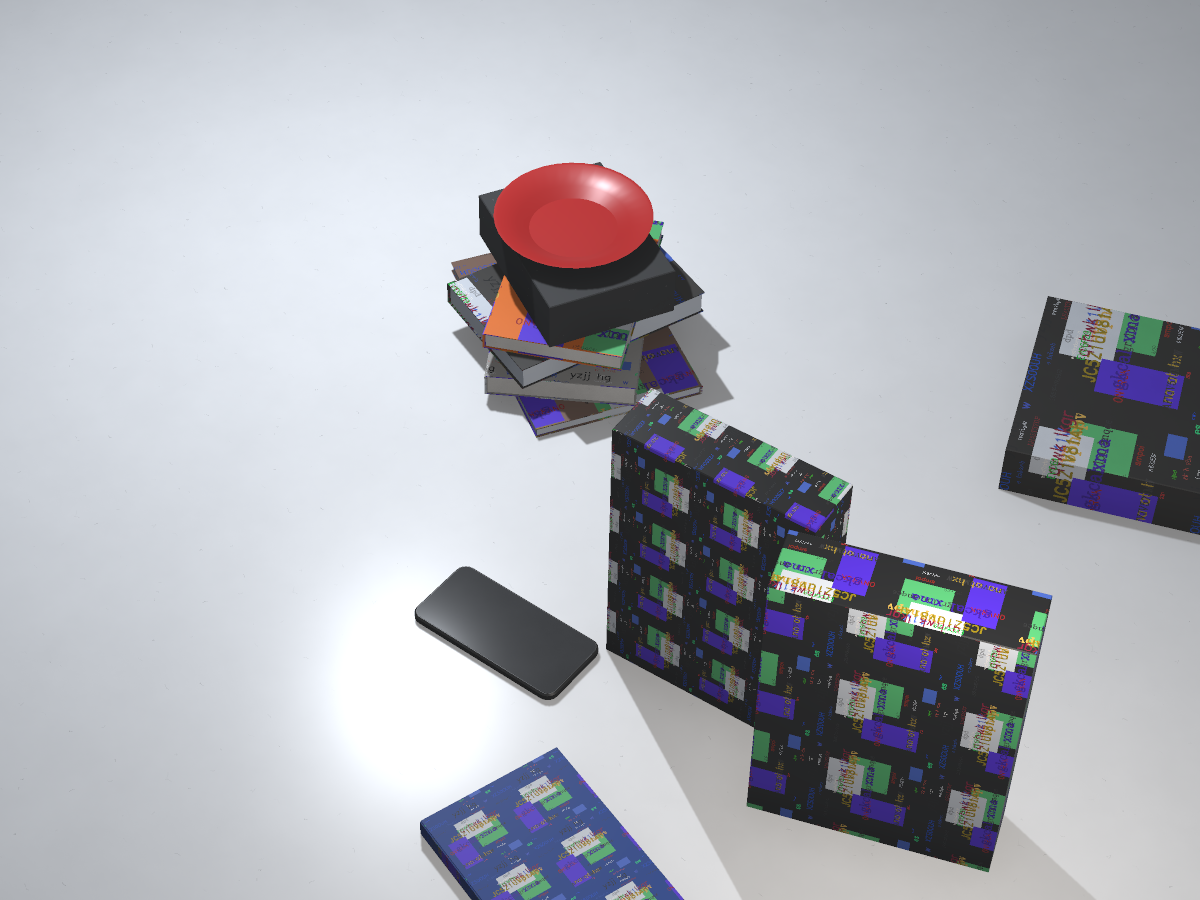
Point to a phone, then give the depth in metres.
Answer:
[506,632], 2.123 metres

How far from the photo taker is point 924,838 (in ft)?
6.463

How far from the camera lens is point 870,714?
1.885 m

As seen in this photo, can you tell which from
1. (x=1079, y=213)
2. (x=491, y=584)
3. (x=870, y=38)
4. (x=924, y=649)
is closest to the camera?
(x=924, y=649)

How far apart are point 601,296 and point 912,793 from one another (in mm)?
555

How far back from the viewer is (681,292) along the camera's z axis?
7.680 feet

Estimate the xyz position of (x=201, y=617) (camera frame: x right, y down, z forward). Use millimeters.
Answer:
(-335, 141, 2140)

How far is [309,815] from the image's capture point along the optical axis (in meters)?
2.002

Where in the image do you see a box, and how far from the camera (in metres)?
[704, 545], 1.954 metres

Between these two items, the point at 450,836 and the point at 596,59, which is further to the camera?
the point at 596,59

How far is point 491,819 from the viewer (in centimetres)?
198.2

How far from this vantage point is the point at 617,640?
2.104m

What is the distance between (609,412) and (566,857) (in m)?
0.492

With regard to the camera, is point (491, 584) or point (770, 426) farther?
point (770, 426)

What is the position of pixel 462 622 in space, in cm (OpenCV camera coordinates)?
(-11.5, 14.4, 213.0)

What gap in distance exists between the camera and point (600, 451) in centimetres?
228.0

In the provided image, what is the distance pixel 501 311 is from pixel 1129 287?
614mm

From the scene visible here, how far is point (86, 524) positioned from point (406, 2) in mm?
792

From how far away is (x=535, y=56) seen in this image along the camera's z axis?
2673 mm
